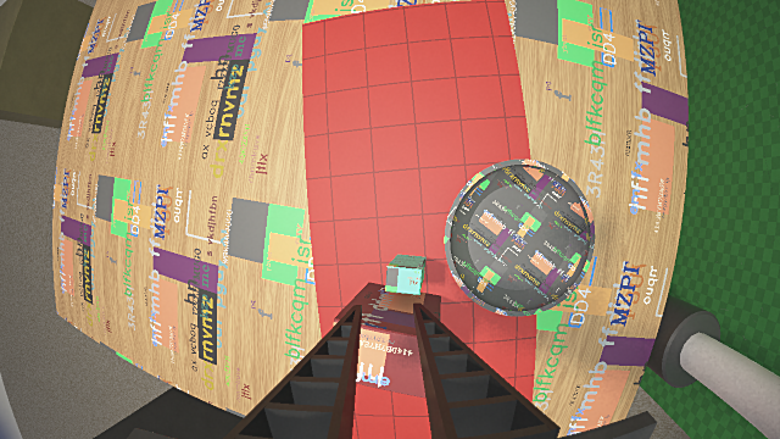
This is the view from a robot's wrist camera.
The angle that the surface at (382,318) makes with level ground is 90 deg.
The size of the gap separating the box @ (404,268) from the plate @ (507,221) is 2 cm.
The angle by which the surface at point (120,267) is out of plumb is 90 deg.
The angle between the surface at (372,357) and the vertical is 90 deg.
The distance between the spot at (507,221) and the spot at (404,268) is 11 cm.
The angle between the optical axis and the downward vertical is 9 deg.
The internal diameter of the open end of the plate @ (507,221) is 13 cm.
